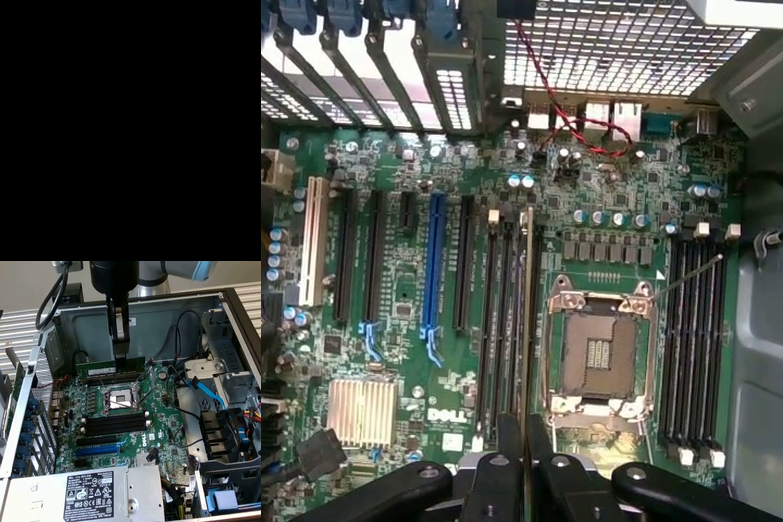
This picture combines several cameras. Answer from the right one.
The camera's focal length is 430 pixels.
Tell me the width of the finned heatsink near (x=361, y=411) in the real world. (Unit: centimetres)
4.5 centimetres

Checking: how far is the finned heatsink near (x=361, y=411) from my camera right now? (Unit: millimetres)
288 millimetres

